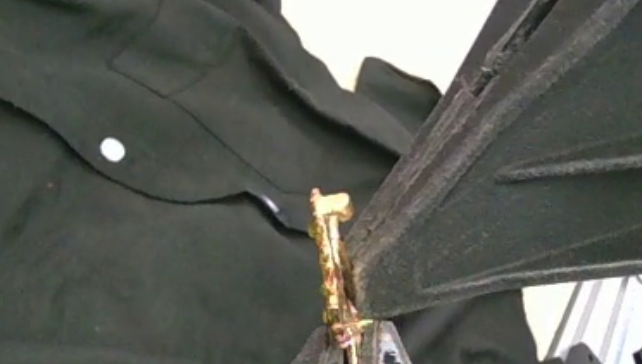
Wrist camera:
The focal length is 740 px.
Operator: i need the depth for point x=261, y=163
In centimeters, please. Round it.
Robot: 43 centimeters
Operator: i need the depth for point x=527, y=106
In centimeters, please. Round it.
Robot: 13 centimeters
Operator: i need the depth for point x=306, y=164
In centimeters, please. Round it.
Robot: 46 centimeters
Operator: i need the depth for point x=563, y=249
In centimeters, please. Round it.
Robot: 15 centimeters
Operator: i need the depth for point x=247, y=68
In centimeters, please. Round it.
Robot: 46 centimeters
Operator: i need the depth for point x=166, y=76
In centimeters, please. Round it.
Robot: 42 centimeters
